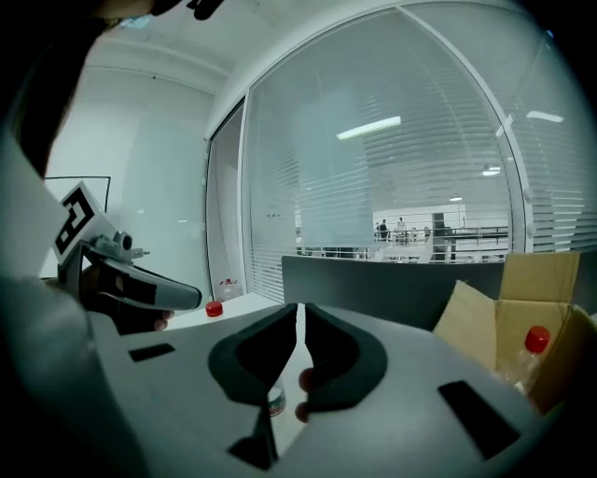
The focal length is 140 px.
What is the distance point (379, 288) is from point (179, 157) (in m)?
2.071

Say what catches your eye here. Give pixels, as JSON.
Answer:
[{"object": "bottle", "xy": [272, 400]}]

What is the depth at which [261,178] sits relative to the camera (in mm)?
772

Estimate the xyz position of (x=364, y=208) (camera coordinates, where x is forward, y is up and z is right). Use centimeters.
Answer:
(46.3, 8.9, 22.5)

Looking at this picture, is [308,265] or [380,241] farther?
[308,265]

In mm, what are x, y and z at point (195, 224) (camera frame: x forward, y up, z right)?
(1364, 108, -1175)

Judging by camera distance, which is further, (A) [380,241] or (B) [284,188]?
(B) [284,188]

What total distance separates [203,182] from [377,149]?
1.788 meters

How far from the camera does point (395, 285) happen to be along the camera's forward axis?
0.336 meters

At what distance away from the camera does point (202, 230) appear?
4.701ft

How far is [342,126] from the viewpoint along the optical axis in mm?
470

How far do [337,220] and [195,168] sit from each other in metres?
1.763

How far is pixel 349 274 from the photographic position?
423mm

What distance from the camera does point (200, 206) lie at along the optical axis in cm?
141.1

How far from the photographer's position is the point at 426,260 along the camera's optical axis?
33.7 cm

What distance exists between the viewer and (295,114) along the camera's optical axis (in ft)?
1.973

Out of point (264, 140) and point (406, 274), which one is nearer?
point (406, 274)

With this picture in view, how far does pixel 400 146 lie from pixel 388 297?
478 millimetres
